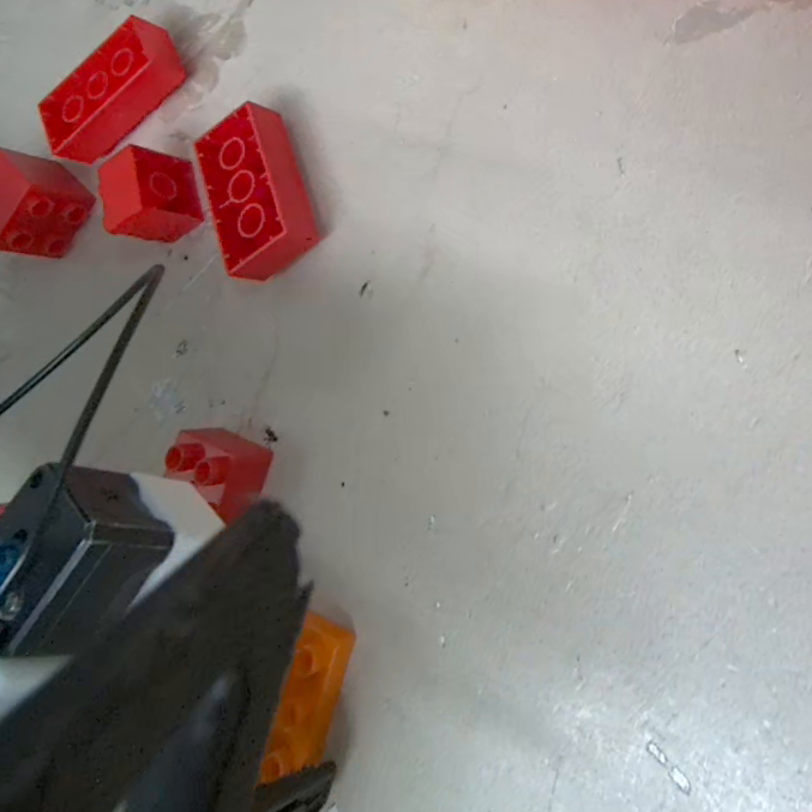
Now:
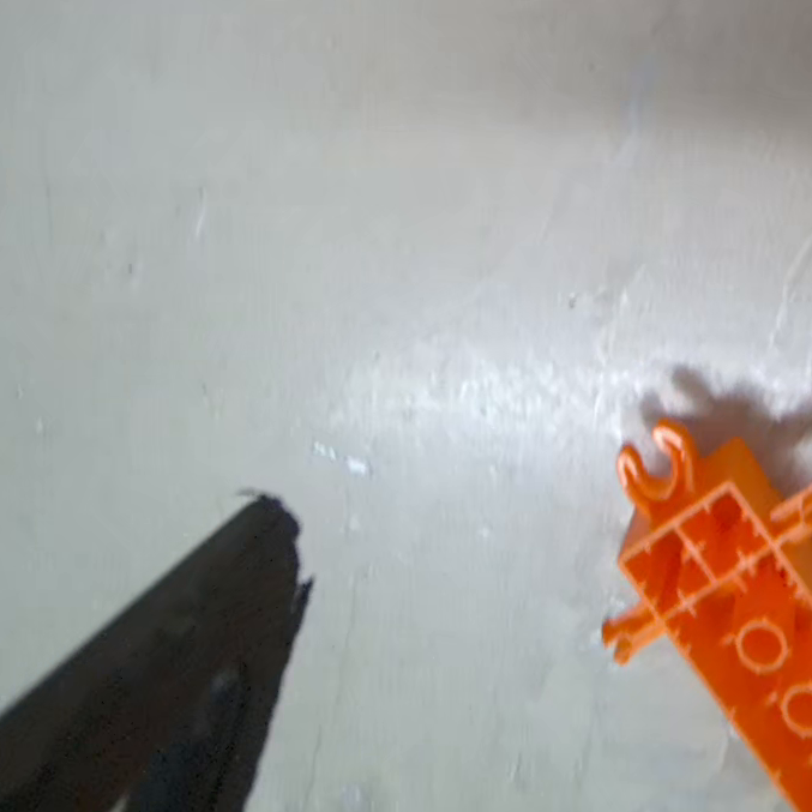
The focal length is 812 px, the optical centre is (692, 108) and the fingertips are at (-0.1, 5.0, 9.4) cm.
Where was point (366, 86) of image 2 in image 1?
[772, 463]
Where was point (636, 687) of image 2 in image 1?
out of view
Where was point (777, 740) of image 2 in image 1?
out of view
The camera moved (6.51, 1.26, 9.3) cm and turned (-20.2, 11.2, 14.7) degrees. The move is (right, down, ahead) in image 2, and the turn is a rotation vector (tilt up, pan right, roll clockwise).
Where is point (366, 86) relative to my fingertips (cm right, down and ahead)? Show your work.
Same point in image 1: (772, 463)
Lens distortion: small
Without the rotation = (772, 463) rotated by (20.2, -11.2, -14.7) degrees = (658, 148)
Disparity in x = 658 - 366 = 292 px
Pixels from centre = 658 - 692 = -34 px
Depth = (focal length * move right - pixels from centre * move ahead) / disparity = (812 * 6.51 - (-34) * 9.3) / 292 = (5286.12 - (-316.2)) / 292 = 5602.32 / 292 = 19.2 cm
Right of the camera = (x - centre x) * depth / focal length = (366 - 692) * 19.2 / 812 = -7.7 cm
Down from the camera = (y - centre y) * depth / focal length = (86 - 108) * 19.2 / 812 = -0.5 cm
From the fingertips = (right, down, depth) - fingertips = (-7.7, -0.5, 19.2) - (-0.1, 5.0, 9.4) = (-7.6, -5.5, 9.8) cm
Is that point where the fingertips would close? no
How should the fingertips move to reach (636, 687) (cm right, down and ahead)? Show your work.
Same point in image 1: out of view, so can't triangulate
Estimated depth ~ 20.2 cm
Right of the camera ~ -1.4 cm
Down from the camera ~ 13.5 cm
From the fingertips = (right, down, depth) - fingertips = (-1.4, 13.5, 20.2) - (-0.1, 5.0, 9.4) = (-1.3, 8.5, 10.8) cm
Is that point where the fingertips would close? no
